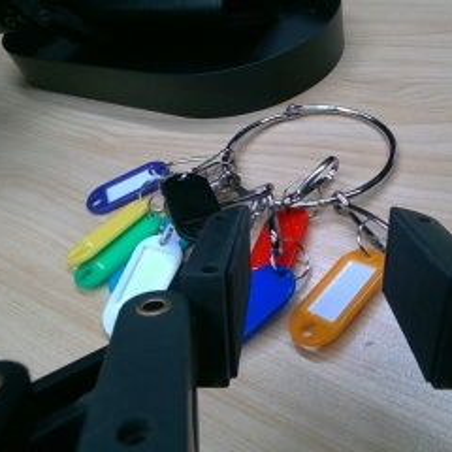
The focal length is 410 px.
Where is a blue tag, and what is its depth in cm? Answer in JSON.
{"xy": [274, 283], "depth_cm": 15.5}
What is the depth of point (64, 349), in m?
0.164
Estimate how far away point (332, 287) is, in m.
0.156
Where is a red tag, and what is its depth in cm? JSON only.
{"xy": [292, 217], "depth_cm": 17.8}
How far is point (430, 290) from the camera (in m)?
0.080
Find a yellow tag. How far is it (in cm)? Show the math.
Position in the image: (322, 315)
Edge pixels: (298, 343), (379, 251)
Apparent span = √((379 - 298)² + (343 - 251)²) = 123 px
Real span ≈ 4.8 cm
Distance = focal length · real span / apparent span = 410 · 4.8 / 123 = 16.0 cm
